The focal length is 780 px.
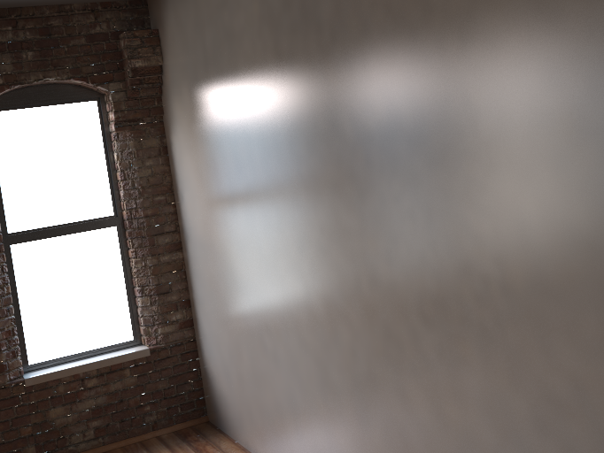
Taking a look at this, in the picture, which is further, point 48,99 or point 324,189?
point 48,99

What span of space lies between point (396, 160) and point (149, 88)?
3.12m

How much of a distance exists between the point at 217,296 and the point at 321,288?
5.42ft

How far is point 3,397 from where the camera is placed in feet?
18.6

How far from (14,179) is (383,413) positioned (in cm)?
344

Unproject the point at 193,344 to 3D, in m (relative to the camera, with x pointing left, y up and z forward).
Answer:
(0.87, -0.94, 6.31)

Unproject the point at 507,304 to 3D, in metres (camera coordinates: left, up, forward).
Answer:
(-0.75, -0.28, 2.95)

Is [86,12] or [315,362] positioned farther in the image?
[86,12]

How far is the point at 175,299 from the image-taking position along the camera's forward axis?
20.4 feet

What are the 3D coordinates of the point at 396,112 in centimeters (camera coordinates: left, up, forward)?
(-40, 48, 333)

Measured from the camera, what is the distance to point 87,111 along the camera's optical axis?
19.8ft

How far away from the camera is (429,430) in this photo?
356 cm

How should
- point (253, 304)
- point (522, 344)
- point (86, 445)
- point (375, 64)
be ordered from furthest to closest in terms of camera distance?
point (86, 445)
point (253, 304)
point (375, 64)
point (522, 344)

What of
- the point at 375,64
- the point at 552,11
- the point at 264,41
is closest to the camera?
the point at 552,11

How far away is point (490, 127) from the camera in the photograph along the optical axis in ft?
9.33

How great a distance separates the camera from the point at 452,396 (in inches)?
133

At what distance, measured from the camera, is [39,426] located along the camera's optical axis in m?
5.78

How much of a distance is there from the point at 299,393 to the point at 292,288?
0.65m

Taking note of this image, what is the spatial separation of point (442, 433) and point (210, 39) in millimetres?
2838

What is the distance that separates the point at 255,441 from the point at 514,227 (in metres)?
3.25

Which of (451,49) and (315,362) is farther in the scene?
(315,362)

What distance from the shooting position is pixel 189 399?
6.31 metres

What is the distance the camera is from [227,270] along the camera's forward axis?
17.8 ft
